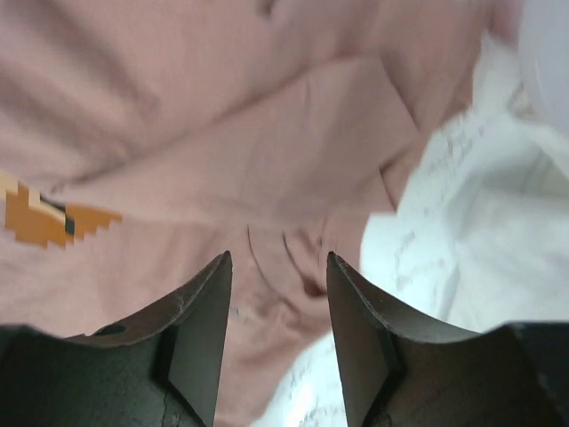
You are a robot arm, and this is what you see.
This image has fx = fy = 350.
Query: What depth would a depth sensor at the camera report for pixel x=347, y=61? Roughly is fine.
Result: 180 mm
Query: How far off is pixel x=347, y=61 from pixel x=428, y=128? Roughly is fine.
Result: 55 mm
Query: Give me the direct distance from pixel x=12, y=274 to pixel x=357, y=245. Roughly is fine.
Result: 243 mm
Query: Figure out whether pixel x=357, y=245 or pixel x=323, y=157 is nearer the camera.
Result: pixel x=323, y=157
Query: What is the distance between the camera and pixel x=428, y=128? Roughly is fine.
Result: 181 mm
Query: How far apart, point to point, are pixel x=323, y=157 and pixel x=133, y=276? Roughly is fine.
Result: 155 mm
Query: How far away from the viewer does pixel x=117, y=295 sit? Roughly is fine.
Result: 245 mm
